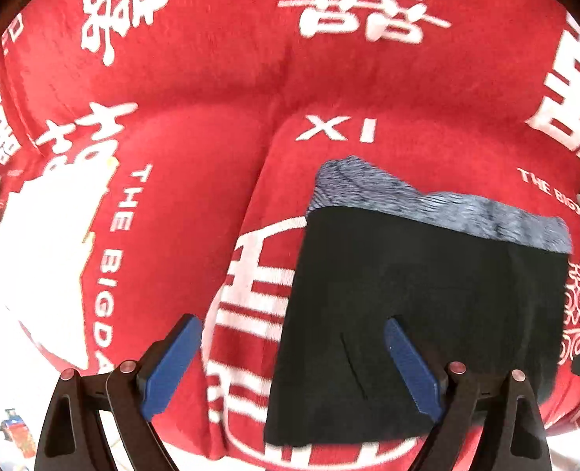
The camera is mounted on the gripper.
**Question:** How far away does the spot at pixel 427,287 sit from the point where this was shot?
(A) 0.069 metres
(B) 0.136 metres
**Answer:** (B) 0.136 metres

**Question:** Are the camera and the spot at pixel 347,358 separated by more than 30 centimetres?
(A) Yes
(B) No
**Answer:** (B) No

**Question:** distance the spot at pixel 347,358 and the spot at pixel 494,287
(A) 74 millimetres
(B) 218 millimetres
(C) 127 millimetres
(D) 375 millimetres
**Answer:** (C) 127 millimetres

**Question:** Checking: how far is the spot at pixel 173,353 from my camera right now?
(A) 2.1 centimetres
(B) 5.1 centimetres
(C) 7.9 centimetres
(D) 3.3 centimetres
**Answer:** (C) 7.9 centimetres

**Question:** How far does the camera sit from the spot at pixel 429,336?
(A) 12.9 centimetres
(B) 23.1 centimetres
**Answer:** (A) 12.9 centimetres

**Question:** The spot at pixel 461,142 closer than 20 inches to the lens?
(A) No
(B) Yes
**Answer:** (B) Yes

